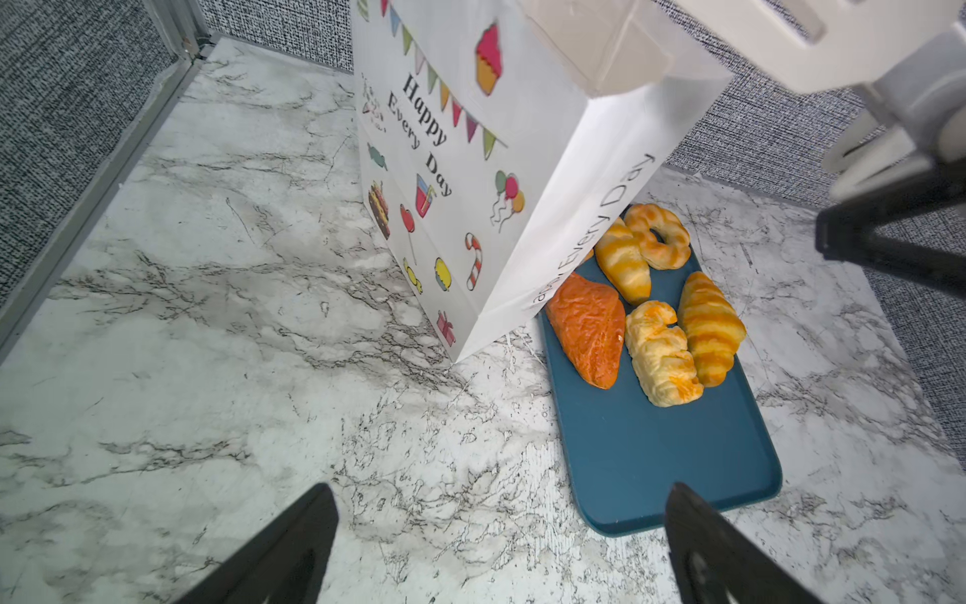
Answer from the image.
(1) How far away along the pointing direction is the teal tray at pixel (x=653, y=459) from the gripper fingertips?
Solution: roughly 7.6 in
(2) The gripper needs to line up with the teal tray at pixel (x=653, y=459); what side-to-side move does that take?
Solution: right 6.7 in
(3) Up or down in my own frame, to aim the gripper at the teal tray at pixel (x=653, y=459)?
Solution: down
